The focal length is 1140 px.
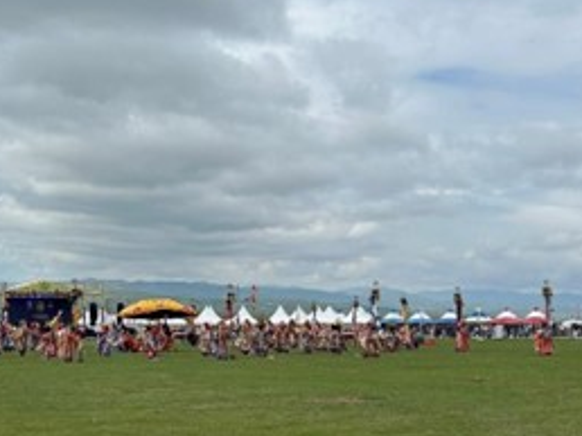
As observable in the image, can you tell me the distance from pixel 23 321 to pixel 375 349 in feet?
81.7

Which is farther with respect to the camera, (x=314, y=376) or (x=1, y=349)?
(x=1, y=349)

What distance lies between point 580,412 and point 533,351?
36222 mm

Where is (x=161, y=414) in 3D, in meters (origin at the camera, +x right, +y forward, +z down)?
(-2.49, 21.68, 3.80)

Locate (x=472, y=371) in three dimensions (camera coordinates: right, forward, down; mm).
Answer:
(5689, 36798, 4892)

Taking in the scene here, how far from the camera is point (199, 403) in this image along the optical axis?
80.1ft

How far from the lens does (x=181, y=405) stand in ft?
78.0

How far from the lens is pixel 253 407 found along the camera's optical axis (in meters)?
23.2

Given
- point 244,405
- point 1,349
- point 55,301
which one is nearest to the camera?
point 244,405

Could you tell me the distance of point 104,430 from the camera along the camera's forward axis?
18711 mm

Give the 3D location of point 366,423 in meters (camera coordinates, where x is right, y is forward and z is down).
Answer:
(1.30, 19.89, 3.57)

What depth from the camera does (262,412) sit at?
72.9ft

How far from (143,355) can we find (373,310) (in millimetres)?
12146

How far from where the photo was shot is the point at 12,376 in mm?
34401

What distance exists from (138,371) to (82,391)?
978 centimetres

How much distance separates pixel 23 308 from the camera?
69.0 metres

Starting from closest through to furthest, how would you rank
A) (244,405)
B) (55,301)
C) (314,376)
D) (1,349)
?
(244,405)
(314,376)
(1,349)
(55,301)

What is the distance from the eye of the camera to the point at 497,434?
18248 millimetres

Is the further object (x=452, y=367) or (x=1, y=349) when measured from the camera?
(x=1, y=349)

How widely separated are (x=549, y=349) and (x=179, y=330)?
26.3 m

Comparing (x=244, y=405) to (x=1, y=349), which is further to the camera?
(x=1, y=349)

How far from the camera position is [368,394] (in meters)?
26.9

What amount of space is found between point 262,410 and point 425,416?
341cm
